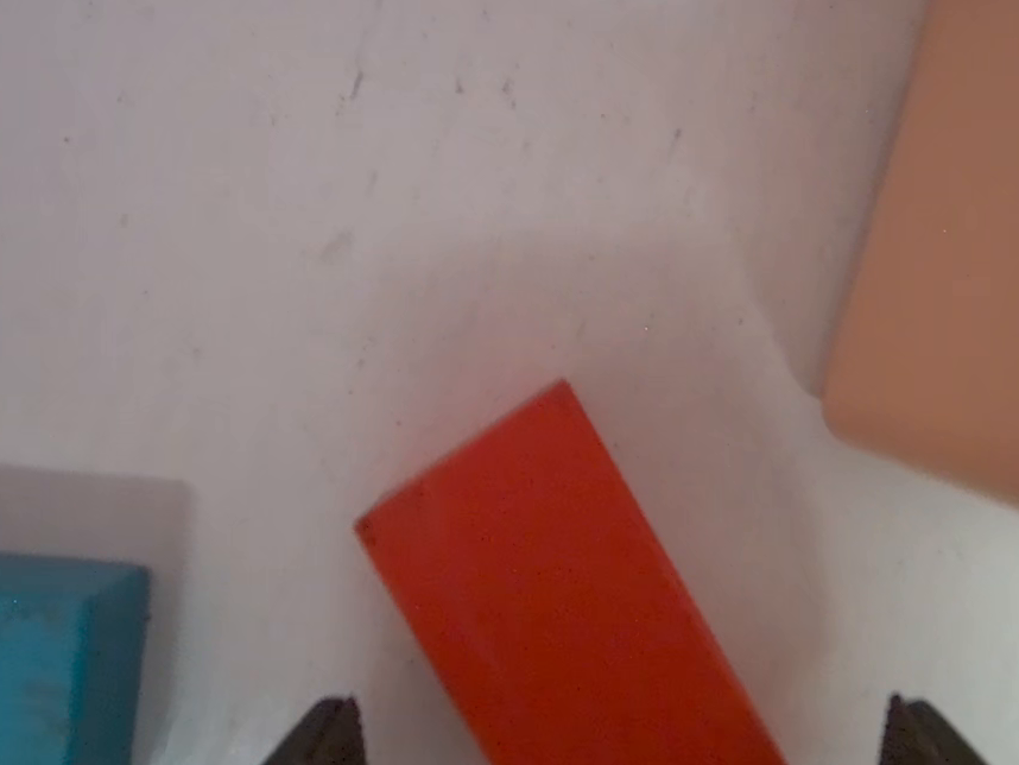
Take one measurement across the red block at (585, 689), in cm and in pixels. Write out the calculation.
Physical size ≈ 2.9 cm
Edges: (482, 749), (703, 621)
Apparent size = sqrt((703 - 482)^2 + (749 - 621)^2) = 255 px
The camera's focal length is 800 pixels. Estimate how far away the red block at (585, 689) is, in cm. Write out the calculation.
Distance from the camera = focal length * physical size / apparent size = 800 * 2.9 / 255 = 9.1 cm
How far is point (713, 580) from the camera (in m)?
0.108
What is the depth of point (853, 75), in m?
0.112
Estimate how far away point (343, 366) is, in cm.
10.5
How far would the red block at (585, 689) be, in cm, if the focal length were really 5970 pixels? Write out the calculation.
Distance from the camera = focal length * physical size / apparent size = 5970 * 2.9 / 255 = 67.9 cm
